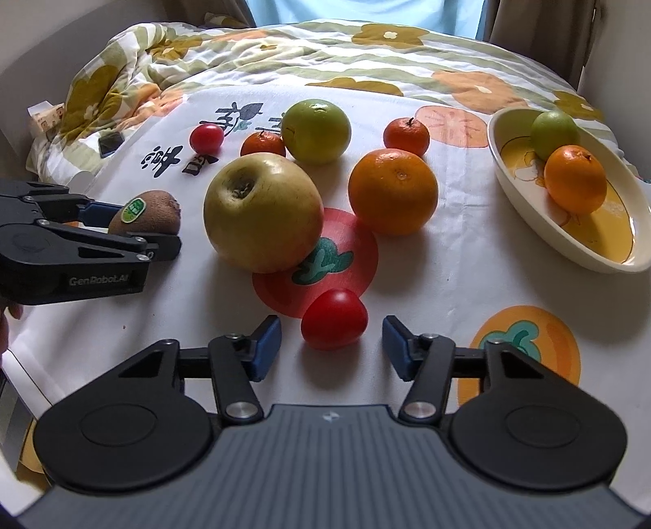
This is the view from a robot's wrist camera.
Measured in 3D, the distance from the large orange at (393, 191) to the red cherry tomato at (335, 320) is 8.0 centimeters.
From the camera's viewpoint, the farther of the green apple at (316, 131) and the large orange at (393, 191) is the green apple.
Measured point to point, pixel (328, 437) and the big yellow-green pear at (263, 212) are 11.9 centimeters apart.
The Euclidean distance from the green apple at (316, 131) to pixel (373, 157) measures 5.7 centimeters.
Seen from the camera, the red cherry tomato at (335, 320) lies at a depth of 14.2 centimeters.
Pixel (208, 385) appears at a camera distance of 13.7 centimeters.
